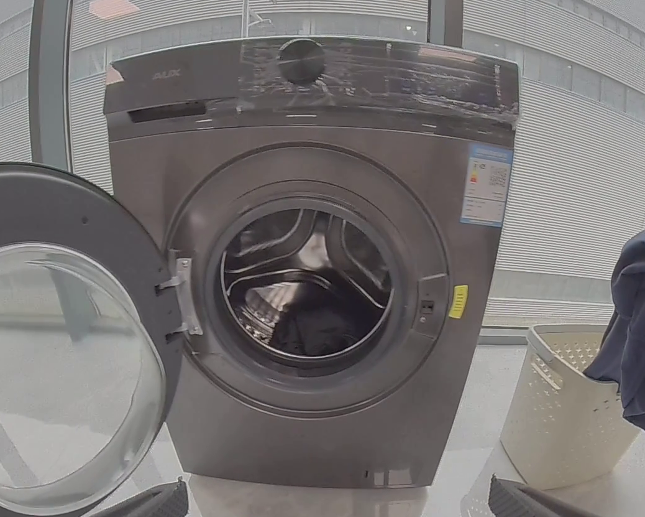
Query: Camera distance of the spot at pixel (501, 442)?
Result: Looking through the camera, the spot at pixel (501, 442) is about 72.2 centimetres away.
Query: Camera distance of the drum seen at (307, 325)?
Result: Looking through the camera, the drum seen at (307, 325) is about 65.7 centimetres away.
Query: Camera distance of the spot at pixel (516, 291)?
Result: Looking through the camera, the spot at pixel (516, 291) is about 130.7 centimetres away.
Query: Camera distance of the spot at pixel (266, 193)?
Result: Looking through the camera, the spot at pixel (266, 193) is about 45.5 centimetres away.
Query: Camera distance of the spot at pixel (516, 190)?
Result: Looking through the camera, the spot at pixel (516, 190) is about 119.3 centimetres away.
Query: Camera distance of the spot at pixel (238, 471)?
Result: Looking through the camera, the spot at pixel (238, 471) is about 60.0 centimetres away.
